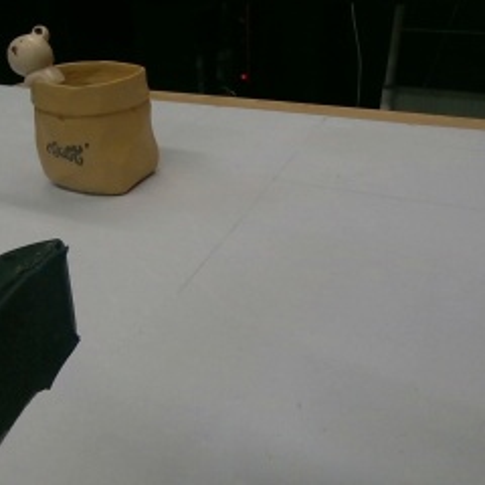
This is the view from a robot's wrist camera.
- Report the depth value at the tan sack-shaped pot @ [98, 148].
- around 28.8 cm
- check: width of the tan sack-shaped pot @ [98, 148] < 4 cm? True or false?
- false
